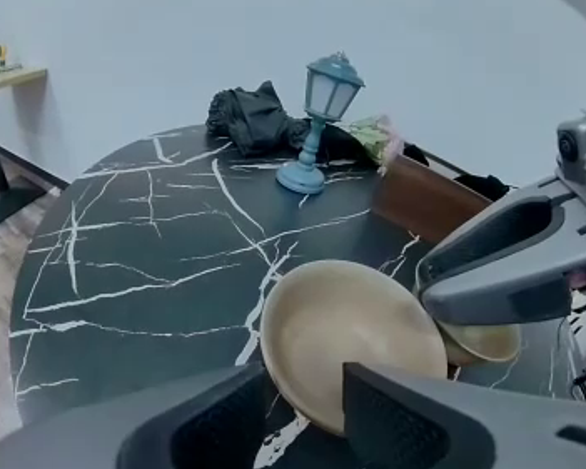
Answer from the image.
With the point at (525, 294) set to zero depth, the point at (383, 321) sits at 9.2 cm.
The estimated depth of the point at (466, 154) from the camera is 56.7 cm.
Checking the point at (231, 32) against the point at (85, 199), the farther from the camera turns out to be the point at (231, 32).
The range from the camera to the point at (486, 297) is 9.9 cm.
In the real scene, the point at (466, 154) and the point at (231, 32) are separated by 71.7 cm, point to point.
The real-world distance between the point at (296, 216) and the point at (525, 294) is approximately 24.9 cm.
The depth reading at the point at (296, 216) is 30.8 cm.
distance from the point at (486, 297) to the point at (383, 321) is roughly 8.8 cm
